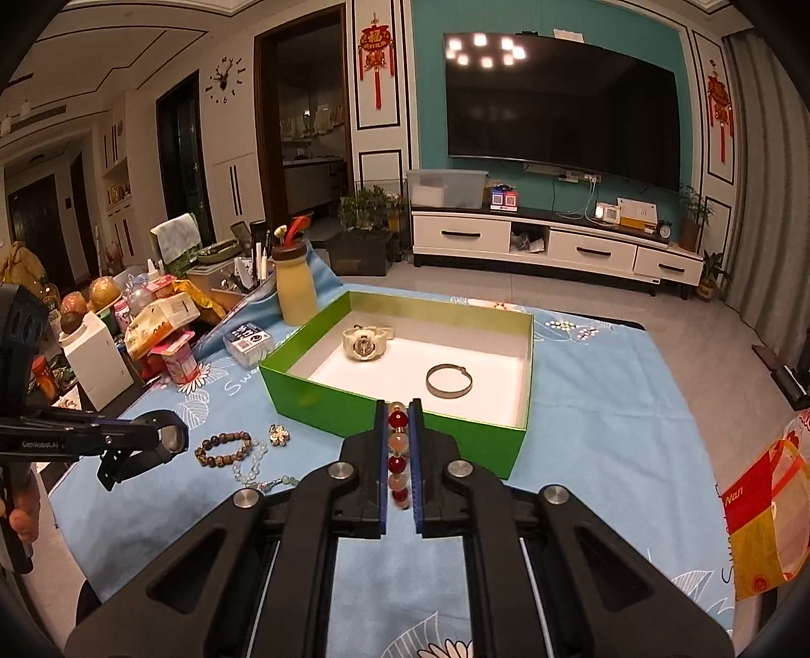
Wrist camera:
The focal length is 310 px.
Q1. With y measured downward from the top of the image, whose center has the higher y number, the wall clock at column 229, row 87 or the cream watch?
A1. the cream watch

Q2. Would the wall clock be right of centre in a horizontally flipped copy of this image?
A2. yes

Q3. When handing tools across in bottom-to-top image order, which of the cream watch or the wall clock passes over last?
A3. the wall clock

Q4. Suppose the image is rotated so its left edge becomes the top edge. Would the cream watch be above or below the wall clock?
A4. below

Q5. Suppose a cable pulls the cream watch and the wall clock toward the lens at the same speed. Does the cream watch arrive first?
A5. yes

